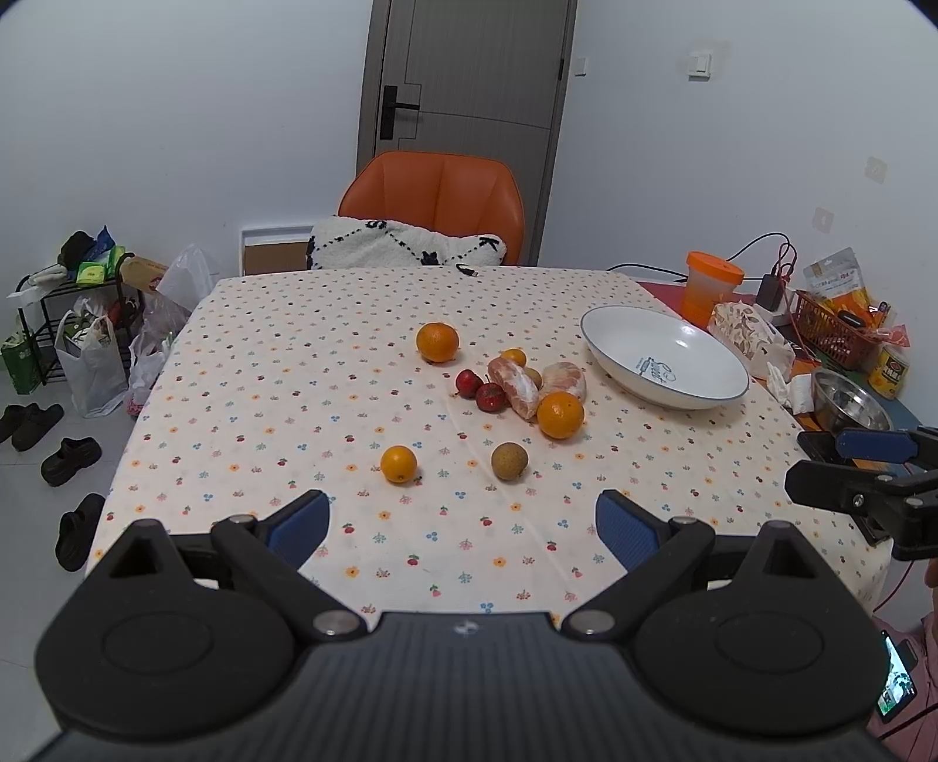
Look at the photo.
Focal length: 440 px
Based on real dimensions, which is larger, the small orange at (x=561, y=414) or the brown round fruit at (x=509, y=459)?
the small orange
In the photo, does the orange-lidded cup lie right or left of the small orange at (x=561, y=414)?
right
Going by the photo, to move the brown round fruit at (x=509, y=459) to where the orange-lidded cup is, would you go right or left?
right
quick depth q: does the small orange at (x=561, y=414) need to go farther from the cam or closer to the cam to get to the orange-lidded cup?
farther
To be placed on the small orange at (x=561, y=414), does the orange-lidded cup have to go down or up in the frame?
down
